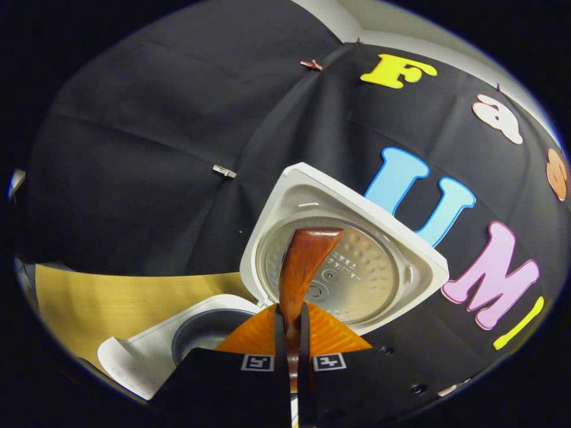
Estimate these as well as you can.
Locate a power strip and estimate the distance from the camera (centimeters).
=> I don't see a power strip.
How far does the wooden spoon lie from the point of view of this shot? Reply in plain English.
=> The wooden spoon sits about 10.3 centimetres away.
